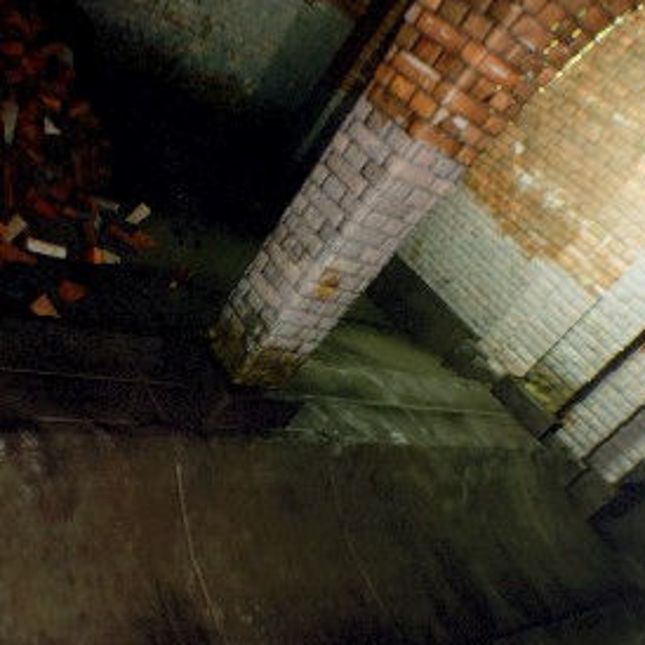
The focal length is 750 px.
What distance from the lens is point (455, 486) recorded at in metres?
5.80

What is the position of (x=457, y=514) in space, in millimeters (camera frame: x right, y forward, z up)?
(920, 5649, -1396)

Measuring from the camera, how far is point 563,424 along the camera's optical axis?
727 cm

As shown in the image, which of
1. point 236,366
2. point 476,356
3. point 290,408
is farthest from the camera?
point 476,356

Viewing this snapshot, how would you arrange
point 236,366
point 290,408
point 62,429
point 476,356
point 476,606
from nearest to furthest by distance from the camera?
1. point 62,429
2. point 236,366
3. point 290,408
4. point 476,606
5. point 476,356

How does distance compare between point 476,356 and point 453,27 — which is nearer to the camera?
point 453,27

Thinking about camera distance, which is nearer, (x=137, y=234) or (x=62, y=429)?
(x=62, y=429)

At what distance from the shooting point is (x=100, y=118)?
676 cm

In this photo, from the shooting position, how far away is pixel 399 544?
194 inches

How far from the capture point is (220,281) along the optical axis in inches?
275

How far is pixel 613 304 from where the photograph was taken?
7.04m

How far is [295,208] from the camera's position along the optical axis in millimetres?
4007

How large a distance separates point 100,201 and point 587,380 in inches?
180

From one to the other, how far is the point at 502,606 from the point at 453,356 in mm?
3243

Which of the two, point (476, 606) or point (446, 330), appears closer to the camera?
point (476, 606)

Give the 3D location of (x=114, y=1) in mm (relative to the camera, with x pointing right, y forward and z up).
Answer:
(-2143, 7476, 3235)

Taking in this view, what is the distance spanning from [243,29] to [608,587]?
6639 millimetres

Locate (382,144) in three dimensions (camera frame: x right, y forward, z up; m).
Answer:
(0.25, 3.69, 0.83)

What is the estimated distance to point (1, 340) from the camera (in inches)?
139

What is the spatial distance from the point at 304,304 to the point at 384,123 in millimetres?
970

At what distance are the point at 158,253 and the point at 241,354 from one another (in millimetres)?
2829

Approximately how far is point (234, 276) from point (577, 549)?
3812 millimetres

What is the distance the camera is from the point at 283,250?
158 inches
